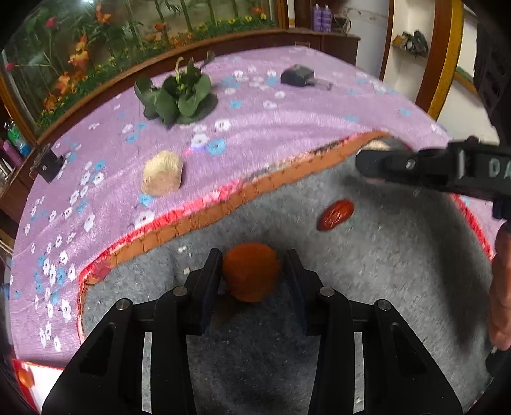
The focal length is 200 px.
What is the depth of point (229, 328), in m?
0.111
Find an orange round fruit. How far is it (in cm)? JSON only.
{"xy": [250, 274], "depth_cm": 10.4}
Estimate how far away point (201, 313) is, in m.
0.068
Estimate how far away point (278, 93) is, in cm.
27.1
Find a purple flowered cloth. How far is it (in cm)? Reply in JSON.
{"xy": [271, 127], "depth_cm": 21.6}
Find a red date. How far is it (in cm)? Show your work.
Location: (335, 215)
Endpoints: (328, 206), (340, 224)
Span in pixels = sqrt((340 - 328)^2 + (224 - 206)^2) = 22 px
Actual span: about 1.5 cm
Depth = focal length * actual span / span in pixels = 200 * 1.5 / 22 = 13.6 cm
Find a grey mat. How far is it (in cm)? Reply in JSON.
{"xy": [383, 271], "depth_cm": 11.8}
